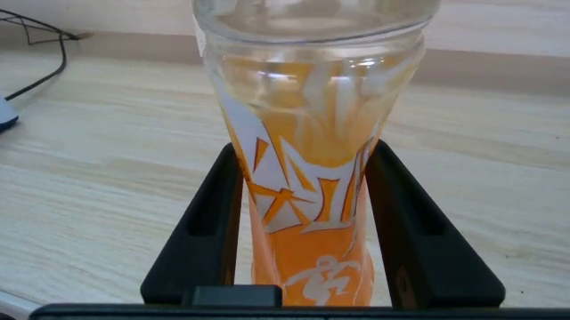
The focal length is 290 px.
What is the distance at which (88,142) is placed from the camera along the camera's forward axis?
1.033 feet

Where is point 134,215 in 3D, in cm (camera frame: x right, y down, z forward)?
(-12.2, 4.6, 23.2)

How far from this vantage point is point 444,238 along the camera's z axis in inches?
3.05

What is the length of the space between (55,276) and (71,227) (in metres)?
0.04

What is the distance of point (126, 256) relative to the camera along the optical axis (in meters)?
0.20

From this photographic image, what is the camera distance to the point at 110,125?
1.114 ft

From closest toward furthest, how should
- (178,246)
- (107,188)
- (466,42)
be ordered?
1. (178,246)
2. (107,188)
3. (466,42)

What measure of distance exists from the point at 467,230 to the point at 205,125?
0.27 metres

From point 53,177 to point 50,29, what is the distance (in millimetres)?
582

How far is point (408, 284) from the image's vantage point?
77mm

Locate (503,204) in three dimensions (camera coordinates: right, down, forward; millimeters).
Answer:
(176, 37, 234)

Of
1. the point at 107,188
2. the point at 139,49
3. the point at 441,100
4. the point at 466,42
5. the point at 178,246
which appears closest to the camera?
the point at 178,246

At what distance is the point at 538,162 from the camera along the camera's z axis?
26.8 centimetres

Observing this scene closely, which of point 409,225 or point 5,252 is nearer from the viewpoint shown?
point 409,225

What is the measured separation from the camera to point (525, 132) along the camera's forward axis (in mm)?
301

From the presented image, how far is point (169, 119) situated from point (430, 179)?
0.933ft

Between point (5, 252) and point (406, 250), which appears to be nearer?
point (406, 250)

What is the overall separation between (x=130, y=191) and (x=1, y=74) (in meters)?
0.45

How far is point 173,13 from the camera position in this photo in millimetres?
562

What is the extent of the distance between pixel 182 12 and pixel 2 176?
41.3 centimetres

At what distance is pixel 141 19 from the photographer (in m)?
0.59

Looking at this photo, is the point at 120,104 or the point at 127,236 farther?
the point at 120,104

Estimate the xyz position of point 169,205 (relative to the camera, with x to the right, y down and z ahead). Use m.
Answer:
(-0.095, 0.039, 0.237)
